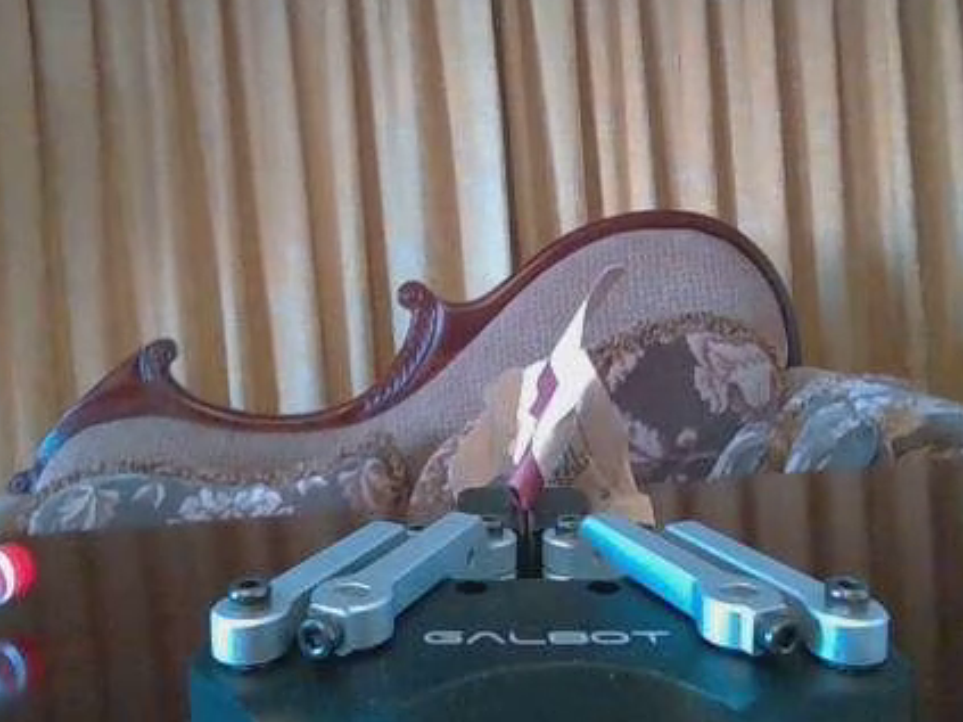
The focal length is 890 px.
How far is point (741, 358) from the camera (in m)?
1.65
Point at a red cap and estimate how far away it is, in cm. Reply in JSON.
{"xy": [5, 575], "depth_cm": 53.8}
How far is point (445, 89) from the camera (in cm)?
243.0
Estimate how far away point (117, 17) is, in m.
2.42
